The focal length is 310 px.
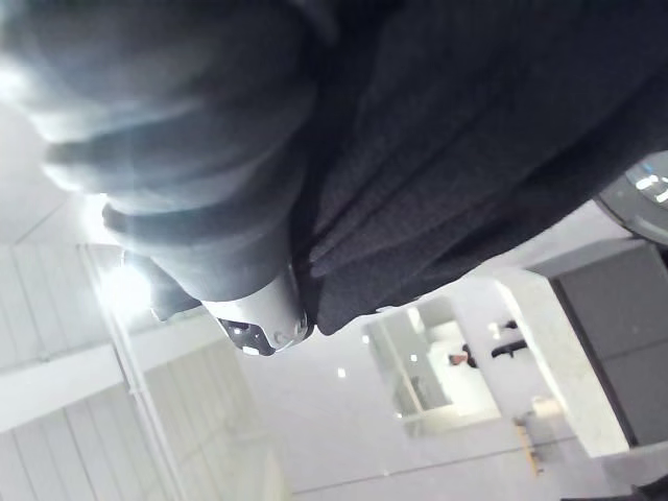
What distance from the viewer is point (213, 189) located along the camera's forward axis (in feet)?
0.192

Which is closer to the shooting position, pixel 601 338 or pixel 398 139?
pixel 398 139

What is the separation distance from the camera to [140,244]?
0.065 meters

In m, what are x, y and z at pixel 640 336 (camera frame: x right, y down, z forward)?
(1.204, 0.280, 1.184)

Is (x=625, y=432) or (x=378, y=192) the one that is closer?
(x=378, y=192)

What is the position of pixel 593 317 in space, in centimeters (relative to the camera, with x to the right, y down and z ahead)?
(106.3, 21.6, 124.2)

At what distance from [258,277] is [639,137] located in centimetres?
10.7

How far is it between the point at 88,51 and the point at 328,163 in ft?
0.161

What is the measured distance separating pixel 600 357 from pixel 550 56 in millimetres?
1630

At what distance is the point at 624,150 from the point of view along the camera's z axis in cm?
8.3

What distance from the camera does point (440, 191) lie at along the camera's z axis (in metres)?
0.083

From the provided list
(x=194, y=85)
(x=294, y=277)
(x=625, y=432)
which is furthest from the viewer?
(x=625, y=432)

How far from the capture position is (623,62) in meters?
0.067

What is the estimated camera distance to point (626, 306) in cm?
119.5

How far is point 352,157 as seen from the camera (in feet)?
0.248

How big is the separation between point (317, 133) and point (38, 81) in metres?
0.050

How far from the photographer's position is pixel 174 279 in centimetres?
8.0

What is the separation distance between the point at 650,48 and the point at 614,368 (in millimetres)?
1640

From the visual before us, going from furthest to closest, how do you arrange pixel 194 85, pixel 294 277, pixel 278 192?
pixel 294 277 > pixel 278 192 > pixel 194 85

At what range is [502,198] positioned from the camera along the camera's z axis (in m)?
0.090

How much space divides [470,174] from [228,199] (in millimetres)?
61

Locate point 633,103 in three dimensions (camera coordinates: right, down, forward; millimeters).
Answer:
(75, -39, 75)
